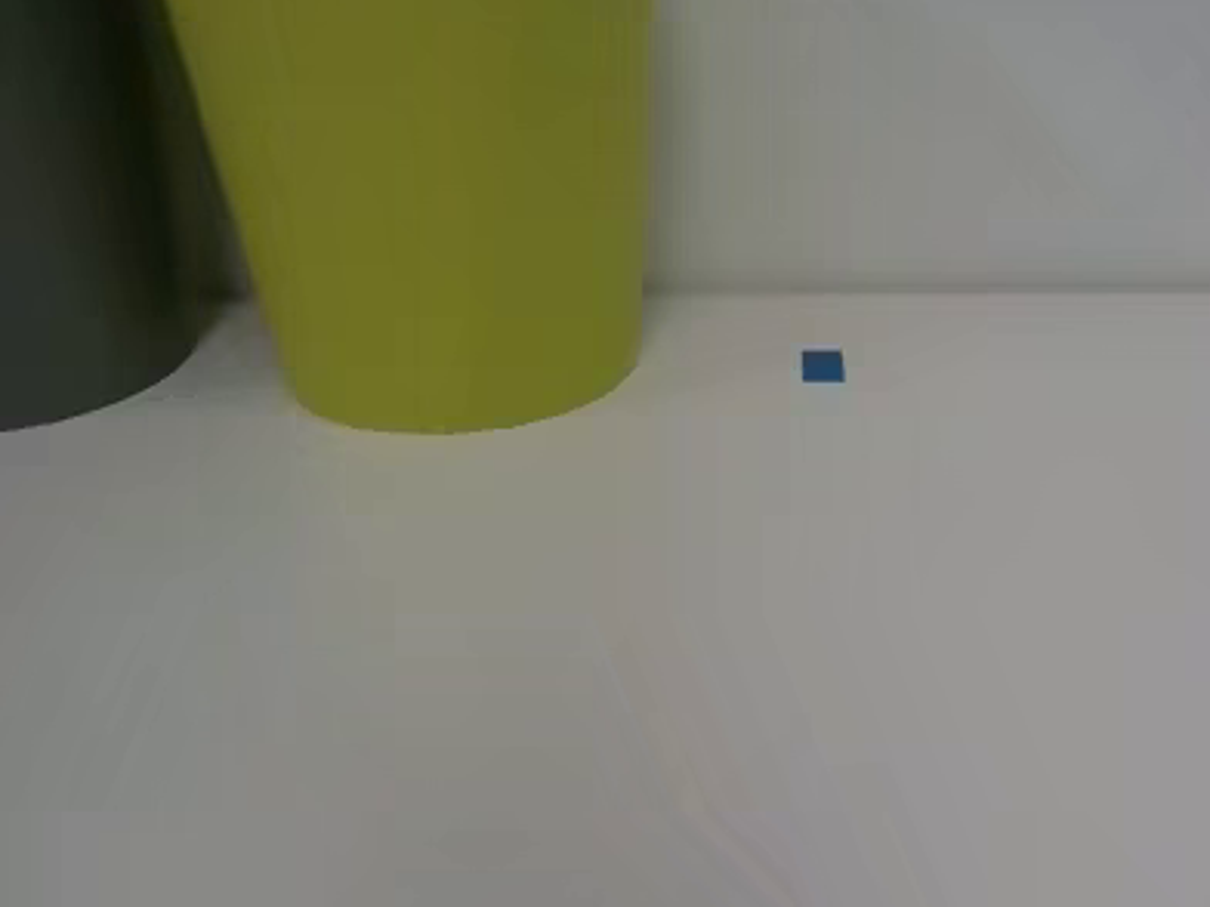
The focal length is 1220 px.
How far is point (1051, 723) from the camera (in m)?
0.335
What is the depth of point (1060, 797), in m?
0.309
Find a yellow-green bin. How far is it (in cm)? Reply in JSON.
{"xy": [418, 63], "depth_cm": 40.5}
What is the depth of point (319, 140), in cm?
42.3
